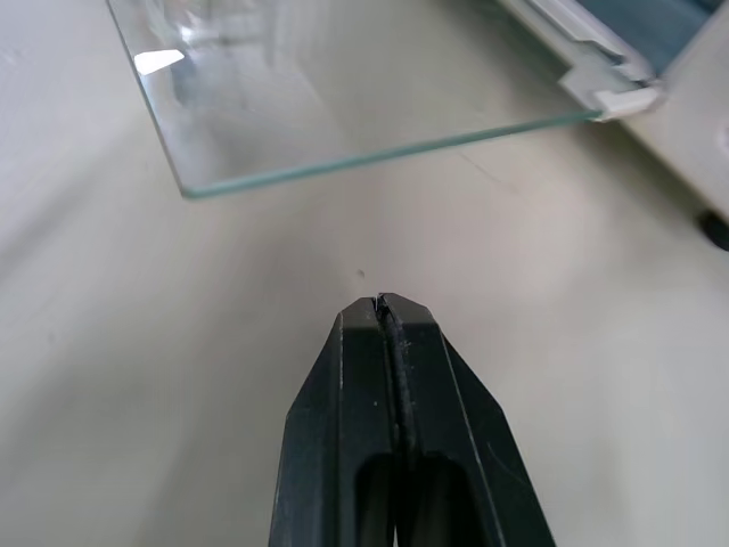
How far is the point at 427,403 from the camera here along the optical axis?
0.06m

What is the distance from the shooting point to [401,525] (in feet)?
0.20

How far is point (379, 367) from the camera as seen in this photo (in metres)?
0.07

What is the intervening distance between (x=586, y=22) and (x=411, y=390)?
14.4 cm

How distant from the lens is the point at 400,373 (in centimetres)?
6.6

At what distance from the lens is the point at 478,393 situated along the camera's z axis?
0.07m

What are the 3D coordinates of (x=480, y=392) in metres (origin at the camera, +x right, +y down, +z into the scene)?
(0.018, 0.017, 0.065)

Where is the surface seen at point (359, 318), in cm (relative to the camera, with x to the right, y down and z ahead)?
(0.0, 0.8, 8.1)

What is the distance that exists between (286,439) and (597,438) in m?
0.08

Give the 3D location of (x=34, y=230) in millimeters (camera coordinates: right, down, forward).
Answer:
(-83, -11, 114)

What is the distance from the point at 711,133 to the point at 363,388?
0.14 m

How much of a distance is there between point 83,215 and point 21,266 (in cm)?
1.9

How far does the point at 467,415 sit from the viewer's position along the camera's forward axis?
0.200 feet

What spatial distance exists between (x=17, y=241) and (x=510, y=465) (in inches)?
4.85

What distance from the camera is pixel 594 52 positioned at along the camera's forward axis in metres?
0.14

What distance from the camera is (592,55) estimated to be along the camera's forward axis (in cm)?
14.5

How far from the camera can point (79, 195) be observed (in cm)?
12.1
